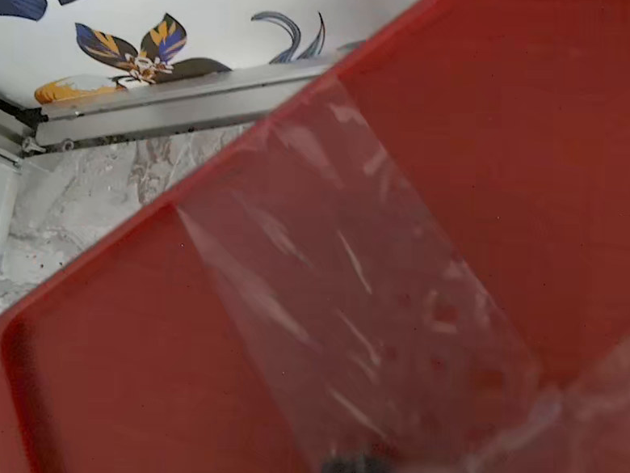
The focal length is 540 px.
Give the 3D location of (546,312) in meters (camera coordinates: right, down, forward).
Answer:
(0.042, 0.013, 0.097)

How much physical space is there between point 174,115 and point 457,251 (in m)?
0.360

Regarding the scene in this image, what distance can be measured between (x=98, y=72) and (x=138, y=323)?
0.366m

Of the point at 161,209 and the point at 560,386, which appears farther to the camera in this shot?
the point at 161,209

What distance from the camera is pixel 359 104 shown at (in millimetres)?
122

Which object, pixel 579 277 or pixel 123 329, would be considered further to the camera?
pixel 123 329

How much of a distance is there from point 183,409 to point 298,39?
323 mm

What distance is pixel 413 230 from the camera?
4.33 inches

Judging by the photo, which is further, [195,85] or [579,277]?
[195,85]

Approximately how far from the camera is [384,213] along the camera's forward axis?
0.113 metres

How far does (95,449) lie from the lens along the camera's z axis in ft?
0.390

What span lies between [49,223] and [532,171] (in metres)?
0.414

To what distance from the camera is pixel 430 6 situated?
0.121m

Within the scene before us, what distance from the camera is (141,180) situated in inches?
16.38

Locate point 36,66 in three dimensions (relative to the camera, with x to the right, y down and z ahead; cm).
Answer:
(-21.4, -12.6, 43.5)

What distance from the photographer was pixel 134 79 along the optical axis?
1.449 feet

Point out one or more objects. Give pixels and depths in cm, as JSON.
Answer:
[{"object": "chest", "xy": [561, 128], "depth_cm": 10.5}]

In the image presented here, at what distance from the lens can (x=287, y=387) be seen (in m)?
0.109
